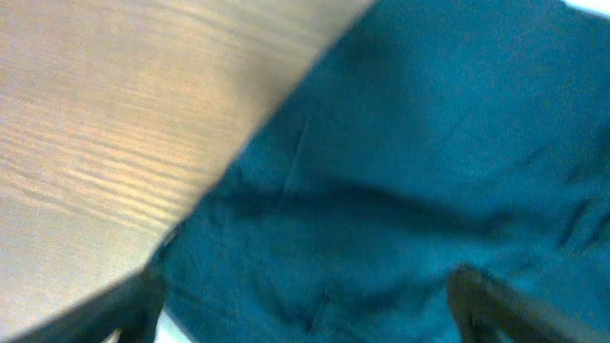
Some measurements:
Should the TCP slide left or right to align with the navy cloth at (422, 167)?
Answer: Right.
The navy cloth at (422, 167): how far in front of the fingers, along the direction the hand points?
Answer: About 20.4 centimetres.
